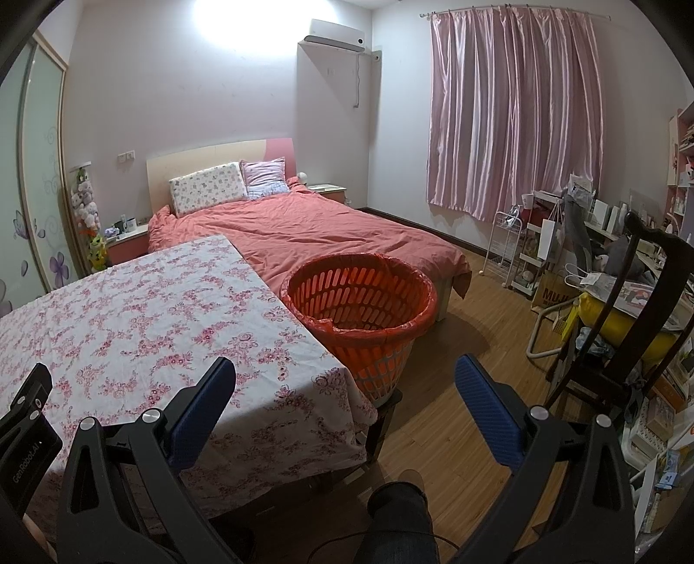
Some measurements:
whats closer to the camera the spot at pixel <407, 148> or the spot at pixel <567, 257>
The spot at pixel <567, 257>.
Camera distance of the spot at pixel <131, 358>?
Approx. 0.27 m.
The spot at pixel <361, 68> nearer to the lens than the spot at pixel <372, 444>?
No.
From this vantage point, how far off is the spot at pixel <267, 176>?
Approx. 2.29 m.
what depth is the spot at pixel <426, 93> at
Approx. 2.23 m.
